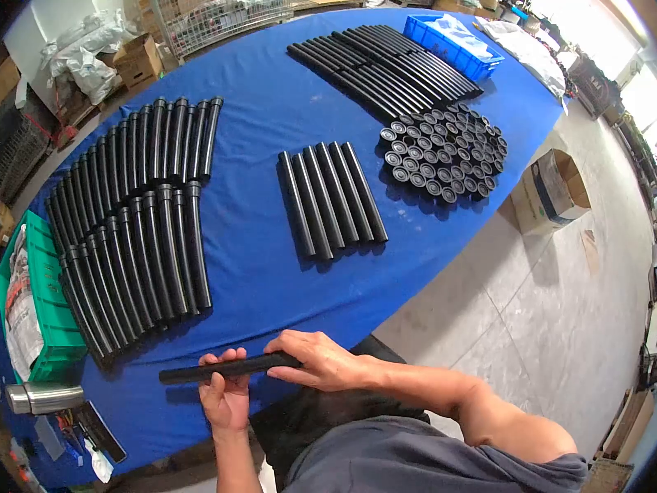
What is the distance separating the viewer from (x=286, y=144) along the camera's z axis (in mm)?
503

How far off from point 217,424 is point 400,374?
289mm

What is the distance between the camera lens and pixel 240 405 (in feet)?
1.049

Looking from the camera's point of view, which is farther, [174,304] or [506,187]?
[506,187]

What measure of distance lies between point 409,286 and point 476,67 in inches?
29.25

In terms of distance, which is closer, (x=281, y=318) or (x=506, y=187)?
(x=281, y=318)

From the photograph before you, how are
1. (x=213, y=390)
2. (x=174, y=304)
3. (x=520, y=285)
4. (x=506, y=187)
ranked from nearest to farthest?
(x=213, y=390) < (x=174, y=304) < (x=506, y=187) < (x=520, y=285)

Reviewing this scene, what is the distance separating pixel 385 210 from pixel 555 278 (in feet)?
5.131

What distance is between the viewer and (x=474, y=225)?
18.97 inches

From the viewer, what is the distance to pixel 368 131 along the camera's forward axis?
529 mm

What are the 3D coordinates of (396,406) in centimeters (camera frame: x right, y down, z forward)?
(13.5, 31.1, 40.6)

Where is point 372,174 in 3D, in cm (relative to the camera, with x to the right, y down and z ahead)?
(8.9, -14.5, 49.2)

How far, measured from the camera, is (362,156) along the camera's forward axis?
50.4 centimetres

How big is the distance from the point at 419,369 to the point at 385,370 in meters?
0.059

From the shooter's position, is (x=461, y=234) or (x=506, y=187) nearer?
(x=461, y=234)

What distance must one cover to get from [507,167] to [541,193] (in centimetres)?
79.9

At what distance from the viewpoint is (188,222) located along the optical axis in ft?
1.368

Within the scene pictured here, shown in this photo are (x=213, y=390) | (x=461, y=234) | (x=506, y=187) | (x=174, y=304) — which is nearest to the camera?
(x=213, y=390)

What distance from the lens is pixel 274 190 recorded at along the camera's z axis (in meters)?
0.468

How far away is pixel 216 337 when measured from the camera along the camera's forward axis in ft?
1.204

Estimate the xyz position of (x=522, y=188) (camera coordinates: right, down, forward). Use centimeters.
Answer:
(114.4, -34.5, 112.3)

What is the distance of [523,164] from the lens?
0.552m

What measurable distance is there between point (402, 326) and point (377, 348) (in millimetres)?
578
